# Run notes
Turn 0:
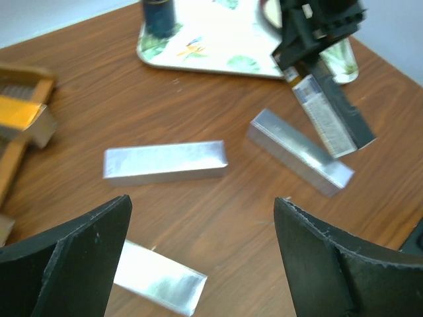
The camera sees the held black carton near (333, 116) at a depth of 0.343 m.
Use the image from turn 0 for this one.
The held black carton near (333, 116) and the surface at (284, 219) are 0.265 m apart.
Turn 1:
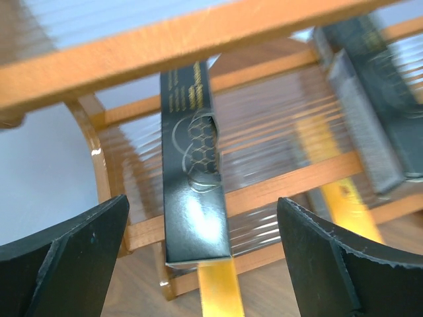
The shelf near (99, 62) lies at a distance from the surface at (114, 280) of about 0.325 m.
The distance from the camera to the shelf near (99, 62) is 0.107 m.
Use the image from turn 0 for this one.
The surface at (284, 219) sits 0.125 m from the camera.
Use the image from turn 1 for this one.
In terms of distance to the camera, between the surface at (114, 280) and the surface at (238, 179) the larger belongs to the surface at (114, 280).
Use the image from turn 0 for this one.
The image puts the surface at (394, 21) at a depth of 0.586 m.
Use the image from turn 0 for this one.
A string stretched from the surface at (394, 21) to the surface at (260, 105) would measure 0.405 m.
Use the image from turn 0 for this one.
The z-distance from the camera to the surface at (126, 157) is 0.361 m.
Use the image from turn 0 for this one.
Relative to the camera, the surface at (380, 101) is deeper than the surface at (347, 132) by 0.187 m.
